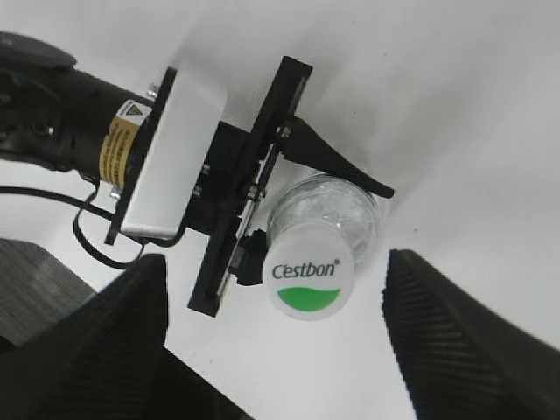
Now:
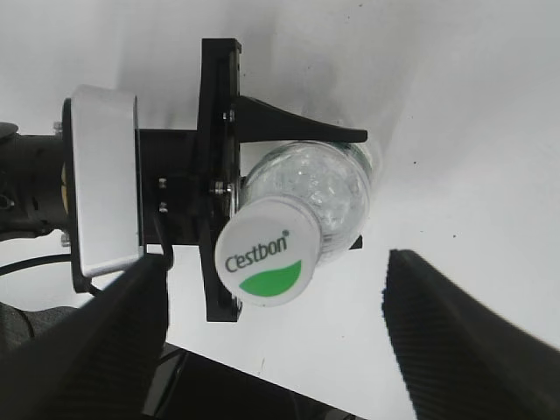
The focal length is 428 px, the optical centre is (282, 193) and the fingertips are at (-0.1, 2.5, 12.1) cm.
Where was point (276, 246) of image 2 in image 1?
[324, 270]
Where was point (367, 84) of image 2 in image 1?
[397, 146]
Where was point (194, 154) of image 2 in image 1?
[241, 154]
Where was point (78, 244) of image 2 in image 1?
[129, 201]
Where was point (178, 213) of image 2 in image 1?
[211, 202]
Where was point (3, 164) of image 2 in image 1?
[60, 91]
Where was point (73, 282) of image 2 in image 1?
[108, 233]
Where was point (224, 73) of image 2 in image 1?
[290, 93]
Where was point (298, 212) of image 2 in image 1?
[346, 246]
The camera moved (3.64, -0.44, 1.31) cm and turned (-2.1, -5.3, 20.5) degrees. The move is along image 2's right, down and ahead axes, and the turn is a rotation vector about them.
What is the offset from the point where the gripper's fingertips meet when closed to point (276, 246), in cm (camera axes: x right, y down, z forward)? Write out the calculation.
Match in image 1: (324, 270)
Lens distortion: small
Without the rotation = (324, 270) rotated by (2.1, 5.3, -20.5) degrees = (385, 229)
Parallax in x = 385 - 276 = 109 px
Pixels from centre = 385 - 282 = 103 px
Depth = (focal length · move right - pixels from centre · move ahead) / parallax = (428 · 3.64 - 103 · 1.31) / 109 = (1557.92 - 134.93) / 109 = 1422.99 / 109 = 13.1 cm
Right of the camera = (x - centre x) · depth / focal length = (276 - 282) · 13.1 / 428 = -0.2 cm
Down from the camera = (y - centre y) · depth / focal length = (246 - 193) · 13.1 / 428 = 1.6 cm
Offset = (right, down, depth) - fingertips = (-0.2, 1.6, 13.1) - (-0.1, 2.5, 12.1) = (-0.1, -0.9, 1.0) cm
If I closed now, would that point be between the fingertips? maybe
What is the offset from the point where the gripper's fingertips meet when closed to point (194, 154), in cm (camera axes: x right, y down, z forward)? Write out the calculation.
Match in image 1: (241, 154)
Lens distortion: small
Without the rotation = (241, 154) rotated by (2.1, 5.3, -20.5) degrees = (266, 149)
Parallax in x = 266 - 194 = 72 px
Pixels from centre = 266 - 282 = -16 px
Depth = (focal length · move right - pixels from centre · move ahead) / parallax = (428 · 3.64 - (-16) · 1.31) / 72 = (1557.92 - (-20.96)) / 72 = 1578.88 / 72 = 21.9 cm
Right of the camera = (x - centre x) · depth / focal length = (194 - 282) · 21.9 / 428 = -4.5 cm
Down from the camera = (y - centre y) · depth / focal length = (154 - 193) · 21.9 / 428 = -2.0 cm
Offset = (right, down, depth) - fingertips = (-4.5, -2.0, 21.9) - (-0.1, 2.5, 12.1) = (-4.4, -4.5, 9.8) cm
If I closed now, would that point be between the fingertips? no
